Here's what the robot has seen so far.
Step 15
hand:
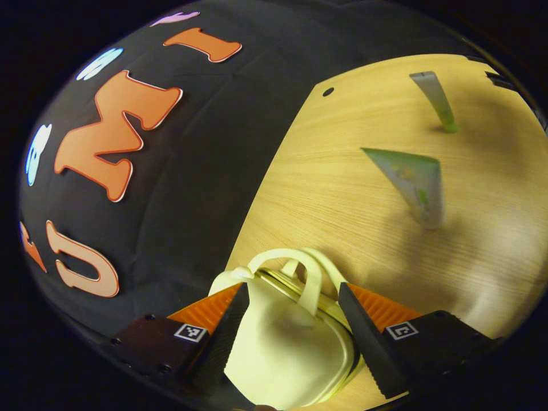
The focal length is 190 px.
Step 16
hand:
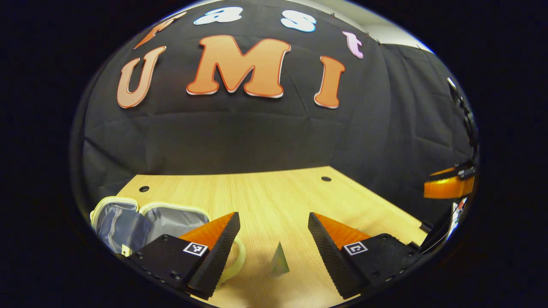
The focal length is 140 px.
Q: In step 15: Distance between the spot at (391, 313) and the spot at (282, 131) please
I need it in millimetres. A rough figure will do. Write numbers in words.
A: Five hundred ninety-two millimetres.
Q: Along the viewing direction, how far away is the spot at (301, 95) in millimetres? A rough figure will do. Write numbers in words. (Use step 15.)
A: Four hundred eighty-nine millimetres.
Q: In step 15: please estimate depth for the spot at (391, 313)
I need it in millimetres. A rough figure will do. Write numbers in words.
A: Seventy-three millimetres.
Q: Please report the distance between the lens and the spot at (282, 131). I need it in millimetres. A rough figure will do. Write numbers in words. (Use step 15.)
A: Five hundred forty-nine millimetres.
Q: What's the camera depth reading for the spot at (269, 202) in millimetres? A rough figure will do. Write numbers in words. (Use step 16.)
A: Four hundred sixty-seven millimetres.
